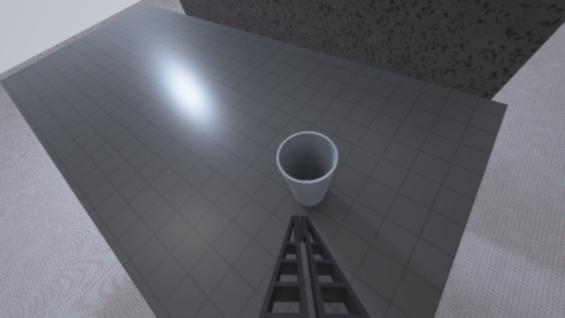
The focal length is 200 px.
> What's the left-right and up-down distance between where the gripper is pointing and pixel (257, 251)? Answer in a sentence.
That's 1.9 in to the left and 5.4 in down.
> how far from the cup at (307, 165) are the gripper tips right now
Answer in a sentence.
I'd put it at 7.5 in.
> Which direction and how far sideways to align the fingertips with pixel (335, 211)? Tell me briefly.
From here, 2.7 in to the right.
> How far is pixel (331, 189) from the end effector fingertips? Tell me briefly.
About 8.4 in.
